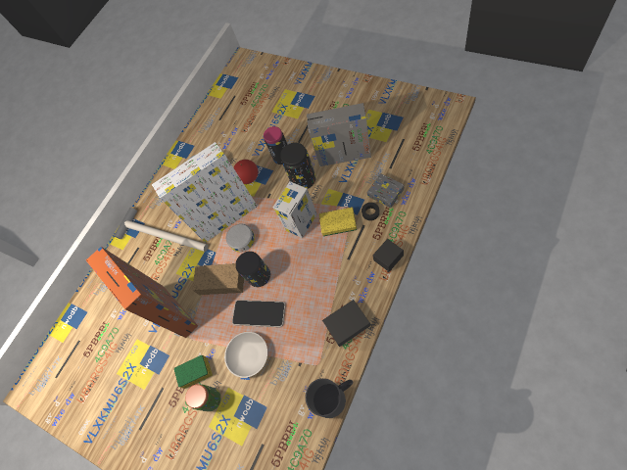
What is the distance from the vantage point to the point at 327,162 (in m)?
1.44

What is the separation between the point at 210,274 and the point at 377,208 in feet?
1.77

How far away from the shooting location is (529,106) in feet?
7.25

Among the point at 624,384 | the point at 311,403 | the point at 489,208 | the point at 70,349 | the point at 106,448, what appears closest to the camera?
the point at 311,403

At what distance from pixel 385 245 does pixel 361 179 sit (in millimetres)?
264

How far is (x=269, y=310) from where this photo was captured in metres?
1.27

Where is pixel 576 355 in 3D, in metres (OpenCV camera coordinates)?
(1.013, 0.466, 1.703)

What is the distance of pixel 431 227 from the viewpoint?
2036 mm

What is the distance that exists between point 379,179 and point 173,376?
2.748 ft

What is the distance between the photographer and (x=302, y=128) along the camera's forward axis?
1.54m

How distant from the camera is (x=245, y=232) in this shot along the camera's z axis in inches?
53.82

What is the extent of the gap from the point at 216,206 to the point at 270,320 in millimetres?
375

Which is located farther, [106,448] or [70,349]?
[70,349]

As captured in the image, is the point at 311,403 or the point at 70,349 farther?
the point at 70,349

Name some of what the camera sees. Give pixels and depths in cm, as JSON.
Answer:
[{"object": "sponge", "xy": [337, 221], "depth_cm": 133.2}, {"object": "box", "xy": [217, 279], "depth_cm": 130.0}, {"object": "jar", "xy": [203, 398], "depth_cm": 111.5}]

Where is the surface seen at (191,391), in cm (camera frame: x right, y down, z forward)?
(-31.1, 39.9, 112.8)

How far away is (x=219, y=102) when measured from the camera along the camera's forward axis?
1669mm

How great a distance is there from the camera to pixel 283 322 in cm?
125.7
